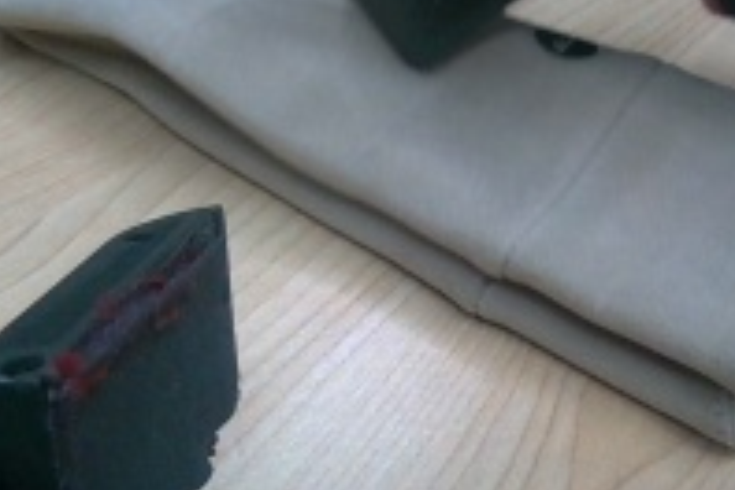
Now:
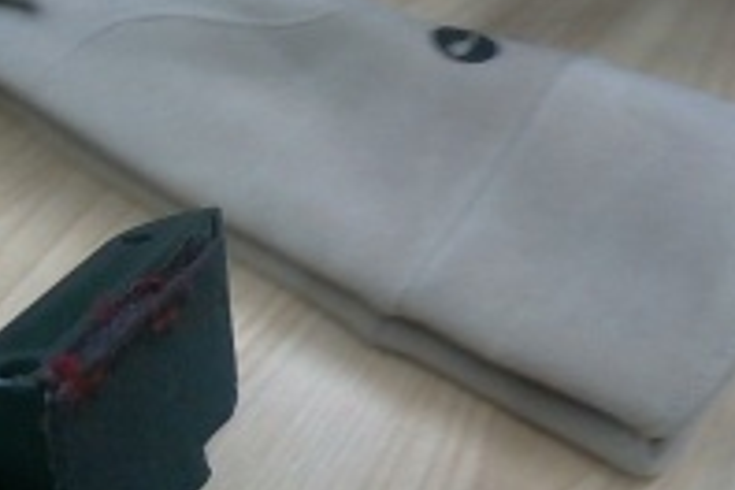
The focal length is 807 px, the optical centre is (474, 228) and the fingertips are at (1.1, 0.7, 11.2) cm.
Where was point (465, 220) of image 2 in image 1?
[567, 195]
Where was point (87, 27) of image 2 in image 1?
[212, 3]
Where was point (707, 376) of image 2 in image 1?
out of view
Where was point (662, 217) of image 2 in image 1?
out of view
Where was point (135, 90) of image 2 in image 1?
[250, 64]
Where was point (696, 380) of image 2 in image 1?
out of view
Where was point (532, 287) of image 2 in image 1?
[631, 256]
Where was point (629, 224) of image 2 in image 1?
[721, 207]
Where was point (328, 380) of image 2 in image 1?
[424, 344]
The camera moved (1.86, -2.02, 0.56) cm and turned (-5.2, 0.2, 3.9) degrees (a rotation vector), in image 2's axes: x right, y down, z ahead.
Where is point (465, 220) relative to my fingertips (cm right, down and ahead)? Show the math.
Same point in image 1: (567, 195)
Lens distortion: small
Without the rotation = (567, 195) rotated by (5.2, -0.2, -3.9) degrees = (560, 115)
Parallax in y = 115 - 220 = -105 px
Pixels from centre = 115 - 228 = -113 px
Depth = (focal length · move down - pixels from centre · move ahead) / parallax = (807 · (-2.02) - (-113) · 0.56) / (-105) = (-1630.14 - (-63.28)) / (-105) = -1566.86 / (-105) = 14.9 cm
Right of the camera = (x - centre x) · depth / focal length = (465 - 474) · 14.9 / 807 = -0.2 cm
Down from the camera = (y - centre y) · depth / focal length = (220 - 228) · 14.9 / 807 = -0.1 cm
Offset = (right, down, depth) - fingertips = (-0.2, -0.1, 14.9) - (1.1, 0.7, 11.2) = (-1.3, -0.8, 3.7) cm
Is that point where the fingertips would close? no
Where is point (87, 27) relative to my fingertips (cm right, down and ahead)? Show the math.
Same point in image 1: (212, 3)
Lens distortion: small
Without the rotation = (212, 3) rotated by (5.2, -0.2, -3.9) degrees = (183, -59)
Parallax in x = 183 - 87 = 96 px
Pixels from centre = 183 - 474 = -291 px
Depth = (focal length · move right - pixels from centre · move ahead) / parallax = (807 · 1.86 - (-291) · 0.56) / 96 = (1501.02 - (-162.96)) / 96 = 1663.98 / 96 = 17.3 cm
Right of the camera = (x - centre x) · depth / focal length = (87 - 474) · 17.3 / 807 = -8.3 cm
Down from the camera = (y - centre y) · depth / focal length = (27 - 228) · 17.3 / 807 = -4.3 cm
Offset = (right, down, depth) - fingertips = (-8.3, -4.3, 17.3) - (1.1, 0.7, 11.2) = (-9.4, -5.0, 6.1) cm
Is that point where the fingertips would close? no
